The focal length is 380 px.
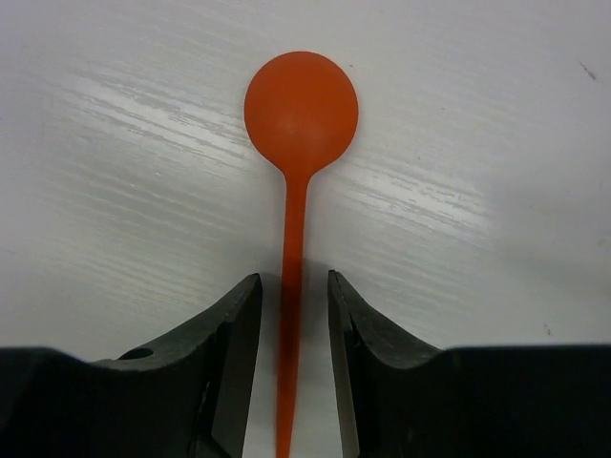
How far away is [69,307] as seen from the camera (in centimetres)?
14.9

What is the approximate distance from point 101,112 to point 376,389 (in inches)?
5.52

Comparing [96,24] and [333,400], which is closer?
[96,24]

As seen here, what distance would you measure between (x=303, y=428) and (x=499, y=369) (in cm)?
15.2

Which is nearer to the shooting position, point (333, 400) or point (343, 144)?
point (343, 144)

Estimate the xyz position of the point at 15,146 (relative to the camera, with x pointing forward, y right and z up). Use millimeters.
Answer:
(138, -108, 32)

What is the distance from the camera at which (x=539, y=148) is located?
0.489 feet

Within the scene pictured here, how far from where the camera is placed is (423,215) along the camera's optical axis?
15.1cm

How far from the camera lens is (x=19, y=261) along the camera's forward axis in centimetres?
14.5

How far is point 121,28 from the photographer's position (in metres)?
0.134

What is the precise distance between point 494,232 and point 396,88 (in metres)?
0.070

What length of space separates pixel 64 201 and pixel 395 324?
0.424ft

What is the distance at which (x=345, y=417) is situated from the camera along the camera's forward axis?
86mm

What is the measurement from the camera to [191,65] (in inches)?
5.39

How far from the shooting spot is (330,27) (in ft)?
0.451

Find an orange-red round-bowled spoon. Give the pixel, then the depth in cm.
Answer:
[301,100], 12.8 cm

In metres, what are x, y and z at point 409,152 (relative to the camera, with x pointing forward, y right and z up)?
(0.146, 0.039, 0.031)
